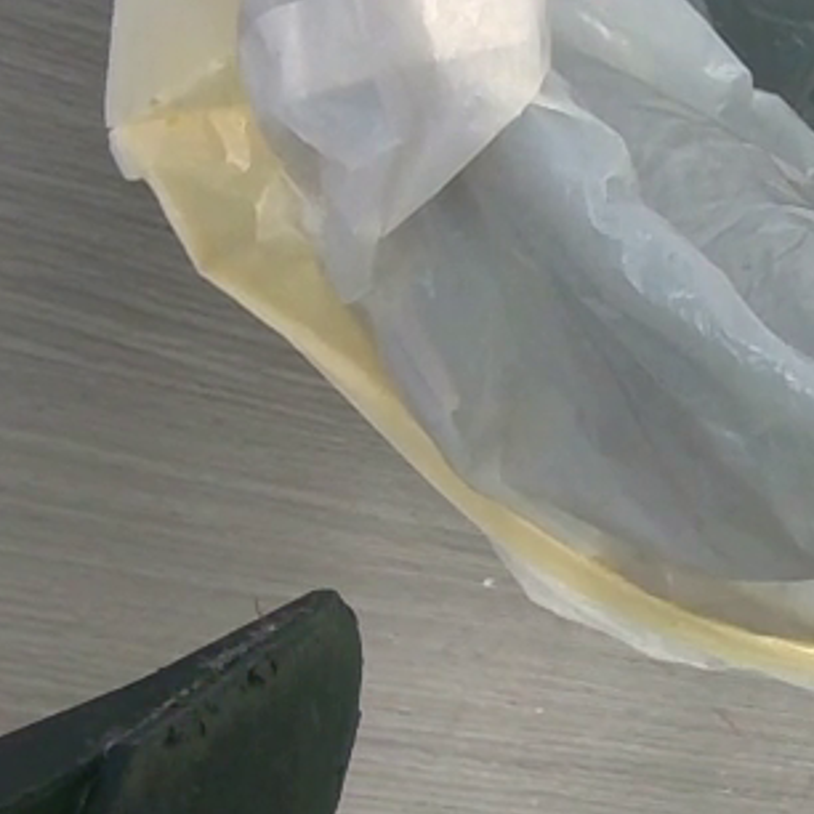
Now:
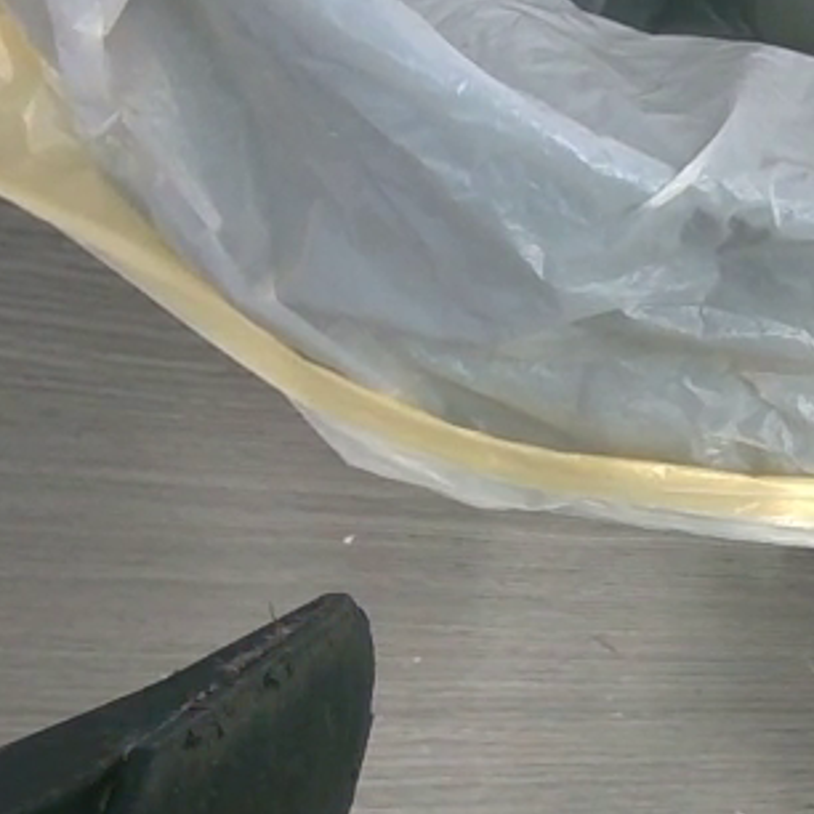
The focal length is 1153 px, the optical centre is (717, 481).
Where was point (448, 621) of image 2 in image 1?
[573, 675]
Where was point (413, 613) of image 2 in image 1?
[541, 663]
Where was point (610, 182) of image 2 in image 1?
out of view
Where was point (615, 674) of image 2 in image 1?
[731, 749]
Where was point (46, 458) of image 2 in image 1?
[209, 466]
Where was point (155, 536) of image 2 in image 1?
[302, 555]
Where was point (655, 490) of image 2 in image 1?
out of view
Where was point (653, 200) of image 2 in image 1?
out of view
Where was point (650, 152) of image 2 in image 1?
out of view
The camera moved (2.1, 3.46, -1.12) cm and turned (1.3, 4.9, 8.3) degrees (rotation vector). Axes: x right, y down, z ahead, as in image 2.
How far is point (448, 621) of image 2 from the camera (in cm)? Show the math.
Same point in image 1: (573, 675)
Lens distortion: small
Corrected for the turn = (573, 675) rotated by (-1.3, -4.9, -8.3) degrees = (503, 731)
Parallax in y = 731 - 621 = 110 px
Pixels from centre = 731 - 481 = 250 px
Depth = (focal length * move down - pixels from centre * move ahead) / parallax = (1153 * 3.46 - 250 * (-1.12)) / 110 = (3989.38 - (-280)) / 110 = 4269.38 / 110 = 38.8 cm
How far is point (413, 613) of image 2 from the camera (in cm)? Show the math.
Same point in image 1: (541, 663)
Lens distortion: small
Corrected for the turn = (541, 663) rotated by (-1.3, -4.9, -8.3) degrees = (469, 724)
Parallax in y = 724 - 613 = 111 px
Pixels from centre = 724 - 481 = 243 px
Depth = (focal length * move down - pixels from centre * move ahead) / parallax = (1153 * 3.46 - 243 * (-1.12)) / 111 = (3989.38 - (-272.16)) / 111 = 4261.54 / 111 = 38.4 cm
